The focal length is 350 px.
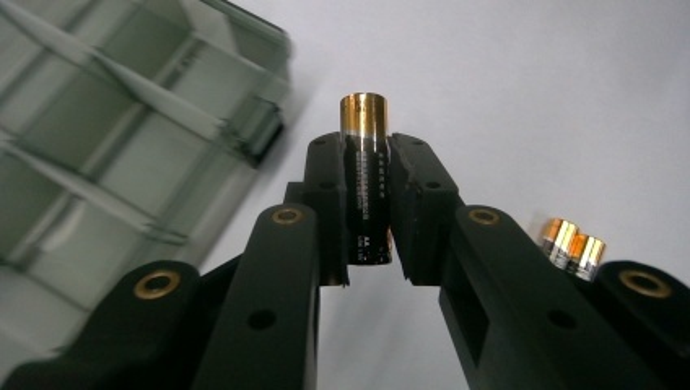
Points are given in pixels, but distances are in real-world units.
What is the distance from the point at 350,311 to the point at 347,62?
132 millimetres

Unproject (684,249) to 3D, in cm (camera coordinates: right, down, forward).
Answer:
(17.6, 2.8, 18.0)

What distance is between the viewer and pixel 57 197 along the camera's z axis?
16.4 cm

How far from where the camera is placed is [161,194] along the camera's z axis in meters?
0.170

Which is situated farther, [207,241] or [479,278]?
[207,241]

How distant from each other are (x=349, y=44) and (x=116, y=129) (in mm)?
130

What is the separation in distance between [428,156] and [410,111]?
3.90 inches

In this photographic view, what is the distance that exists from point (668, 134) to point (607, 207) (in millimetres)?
62

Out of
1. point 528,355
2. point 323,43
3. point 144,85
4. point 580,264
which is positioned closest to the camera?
point 528,355

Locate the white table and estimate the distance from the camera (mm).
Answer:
[519, 98], 196 mm

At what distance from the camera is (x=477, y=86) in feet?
0.645

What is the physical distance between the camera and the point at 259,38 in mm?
161

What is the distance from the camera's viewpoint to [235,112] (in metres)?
0.141

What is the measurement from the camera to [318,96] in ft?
0.621

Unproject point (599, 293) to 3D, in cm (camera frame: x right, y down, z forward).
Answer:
(4.7, 1.8, 6.5)

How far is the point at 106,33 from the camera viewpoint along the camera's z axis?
0.190 m

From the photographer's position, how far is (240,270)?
0.063 m

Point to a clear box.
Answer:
(122, 138)

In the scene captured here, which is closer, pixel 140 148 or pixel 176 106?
pixel 176 106
